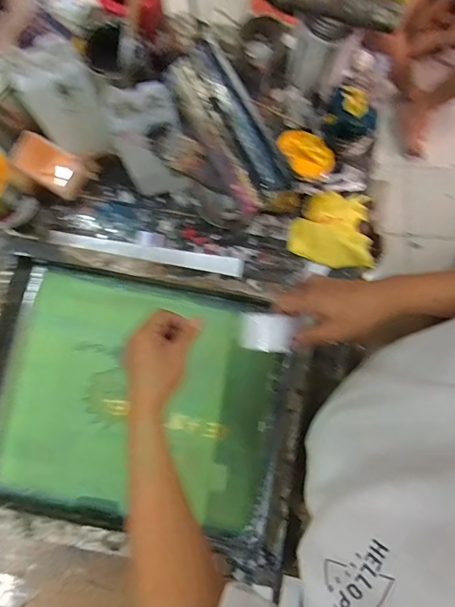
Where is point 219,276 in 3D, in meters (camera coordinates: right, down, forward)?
(-0.014, -0.045, 0.669)

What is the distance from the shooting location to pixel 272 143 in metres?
0.53

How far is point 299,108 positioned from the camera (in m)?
0.75

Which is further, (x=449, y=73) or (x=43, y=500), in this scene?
(x=449, y=73)

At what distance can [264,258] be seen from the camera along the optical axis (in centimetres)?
71.8

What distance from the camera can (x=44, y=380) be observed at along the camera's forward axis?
66.4 cm

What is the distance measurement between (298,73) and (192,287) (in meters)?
0.46

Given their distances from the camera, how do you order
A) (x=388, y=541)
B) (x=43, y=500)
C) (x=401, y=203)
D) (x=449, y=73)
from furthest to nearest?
(x=449, y=73) > (x=401, y=203) > (x=43, y=500) > (x=388, y=541)

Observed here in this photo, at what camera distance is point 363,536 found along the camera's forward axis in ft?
0.85

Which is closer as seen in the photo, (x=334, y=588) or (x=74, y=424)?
(x=334, y=588)

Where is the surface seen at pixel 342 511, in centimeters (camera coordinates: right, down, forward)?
(8.6, 15.5, 29.2)

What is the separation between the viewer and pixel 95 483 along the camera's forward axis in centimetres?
64.9

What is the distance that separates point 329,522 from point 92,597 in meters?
0.53

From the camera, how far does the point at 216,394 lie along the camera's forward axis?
0.67m

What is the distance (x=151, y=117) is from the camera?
53.3 cm

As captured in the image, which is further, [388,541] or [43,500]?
[43,500]

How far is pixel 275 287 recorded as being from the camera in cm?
66.3

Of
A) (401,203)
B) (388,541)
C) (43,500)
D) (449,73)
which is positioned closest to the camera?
(388,541)

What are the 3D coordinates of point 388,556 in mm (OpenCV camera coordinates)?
(97, 152, 235)

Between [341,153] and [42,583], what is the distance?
898mm

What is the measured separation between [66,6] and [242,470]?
979mm

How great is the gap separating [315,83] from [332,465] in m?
0.69

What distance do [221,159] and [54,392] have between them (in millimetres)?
468
